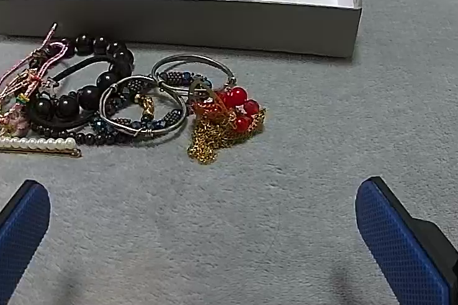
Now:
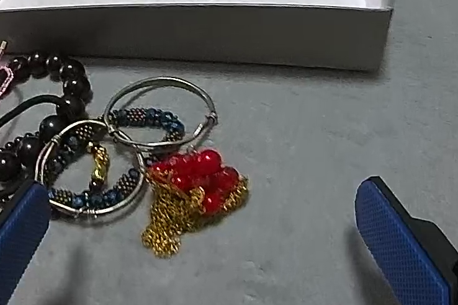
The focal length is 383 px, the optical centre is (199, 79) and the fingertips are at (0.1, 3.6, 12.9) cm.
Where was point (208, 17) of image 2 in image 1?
[226, 11]
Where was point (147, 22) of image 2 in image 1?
[179, 13]
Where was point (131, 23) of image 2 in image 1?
[165, 15]
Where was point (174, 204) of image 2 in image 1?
[212, 127]
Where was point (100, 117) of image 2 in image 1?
[147, 75]
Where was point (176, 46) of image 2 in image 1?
[200, 35]
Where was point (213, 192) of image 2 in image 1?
[242, 117]
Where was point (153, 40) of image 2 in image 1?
[185, 27]
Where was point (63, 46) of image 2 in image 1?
[105, 32]
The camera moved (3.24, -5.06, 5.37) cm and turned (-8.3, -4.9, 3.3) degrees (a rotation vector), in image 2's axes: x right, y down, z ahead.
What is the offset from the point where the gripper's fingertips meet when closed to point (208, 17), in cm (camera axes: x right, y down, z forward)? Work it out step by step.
Match in image 1: (226, 11)
Lens distortion: small
With the camera's turn undone = (226, 11) rotated by (8.3, 4.9, -3.3) degrees = (255, -52)
Parallax in y = -52 − 17 = -69 px
Pixels from centre = -52 − 79 = -131 px
Depth = (focal length × move down − pixels from centre × move ahead) / parallax = (383 × (-5.06) − (-131) × 5.37) / (-69) = (-1937.98 − (-703.47)) / (-69) = -1234.51 / (-69) = 17.9 cm
Right of the camera = (x − centre x) × depth / focal length = (208 − 199) × 17.9 / 383 = 0.4 cm
Down from the camera = (y − centre y) × depth / focal length = (17 − 79) × 17.9 / 383 = -2.9 cm
From the fingertips = (right, down, depth) − fingertips = (0.4, -2.9, 17.9) − (0.1, 3.6, 12.9) = (0.3, -6.5, 5.0) cm
Between the fingers? no
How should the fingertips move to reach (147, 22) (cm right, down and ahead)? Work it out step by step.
Match in image 1: (179, 13)
Lens distortion: small
With the camera's turn undone = (179, 13) rotated by (8.3, 4.9, -3.3) degrees = (206, -46)
Parallax in y = -46 − 22 = -68 px
Pixels from centre = -46 − 79 = -125 px
Depth = (focal length × move down − pixels from centre × move ahead) / parallax = (383 × (-5.06) − (-125) × 5.37) / (-68) = (-1937.98 − (-671.25)) / (-68) = -1266.73 / (-68) = 18.6 cm
Right of the camera = (x − centre x) × depth / focal length = (147 − 199) × 18.6 / 383 = -2.5 cm
Down from the camera = (y − centre y) × depth / focal length = (22 − 79) × 18.6 / 383 = -2.8 cm
From the fingertips = (right, down, depth) − fingertips = (-2.5, -2.8, 18.6) − (0.1, 3.6, 12.9) = (-2.6, -6.4, 5.7) cm
Between the fingers? no
